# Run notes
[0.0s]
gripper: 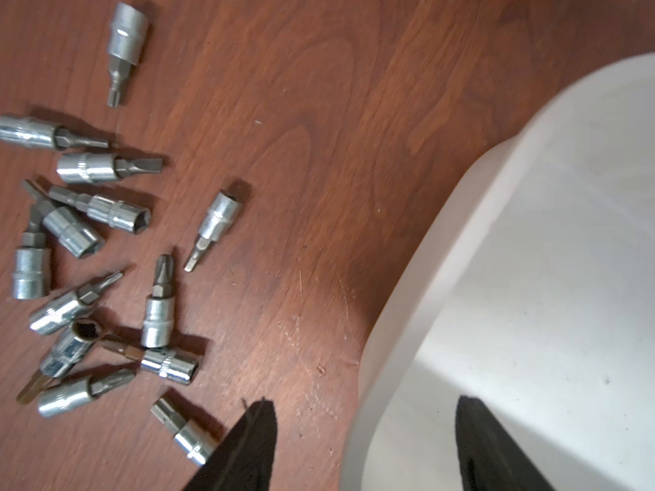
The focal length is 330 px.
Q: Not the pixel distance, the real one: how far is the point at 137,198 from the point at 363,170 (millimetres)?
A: 90 millimeters
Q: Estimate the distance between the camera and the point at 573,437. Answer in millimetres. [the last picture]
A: 154 millimeters
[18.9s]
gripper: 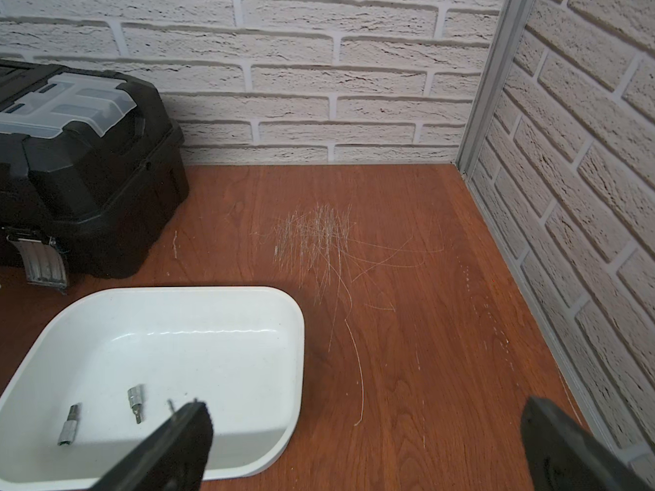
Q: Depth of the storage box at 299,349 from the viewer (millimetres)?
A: 335 millimeters
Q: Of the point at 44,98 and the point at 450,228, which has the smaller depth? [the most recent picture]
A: The point at 44,98
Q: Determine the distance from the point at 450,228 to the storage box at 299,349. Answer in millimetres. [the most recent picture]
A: 329 millimeters
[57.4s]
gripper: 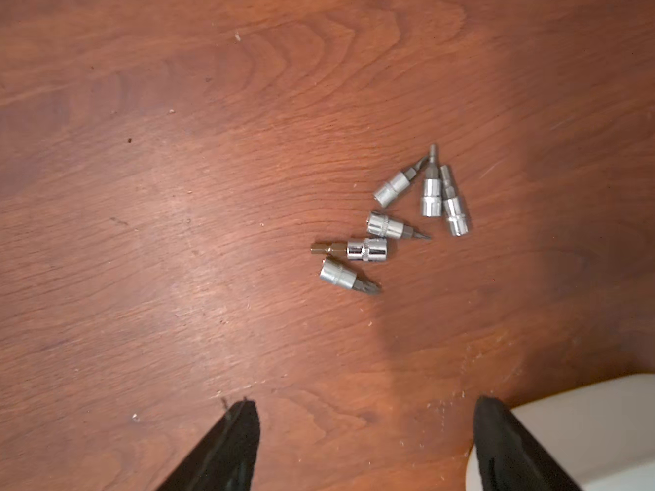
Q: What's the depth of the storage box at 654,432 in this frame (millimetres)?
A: 126 millimeters
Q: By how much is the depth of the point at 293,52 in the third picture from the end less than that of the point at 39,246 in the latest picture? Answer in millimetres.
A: 47 millimeters
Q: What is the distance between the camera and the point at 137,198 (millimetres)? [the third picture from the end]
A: 141 millimeters
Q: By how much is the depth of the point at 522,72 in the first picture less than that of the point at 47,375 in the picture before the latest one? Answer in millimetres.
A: 223 millimeters
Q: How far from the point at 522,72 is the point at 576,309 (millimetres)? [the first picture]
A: 105 millimeters
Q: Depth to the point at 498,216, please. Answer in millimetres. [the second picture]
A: 585 millimeters
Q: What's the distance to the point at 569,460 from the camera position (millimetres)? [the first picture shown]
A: 155 millimeters
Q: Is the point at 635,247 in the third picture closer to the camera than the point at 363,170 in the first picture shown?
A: No
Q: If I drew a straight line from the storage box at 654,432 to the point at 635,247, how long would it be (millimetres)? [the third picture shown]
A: 90 millimeters
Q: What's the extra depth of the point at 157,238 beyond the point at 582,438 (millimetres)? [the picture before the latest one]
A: 441 millimeters
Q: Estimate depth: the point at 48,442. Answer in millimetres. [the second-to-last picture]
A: 343 millimeters
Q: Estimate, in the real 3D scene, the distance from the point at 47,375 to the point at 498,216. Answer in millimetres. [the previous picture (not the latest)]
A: 647 millimeters
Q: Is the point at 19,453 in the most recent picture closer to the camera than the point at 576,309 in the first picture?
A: No
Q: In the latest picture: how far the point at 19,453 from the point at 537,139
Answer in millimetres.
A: 313 millimeters
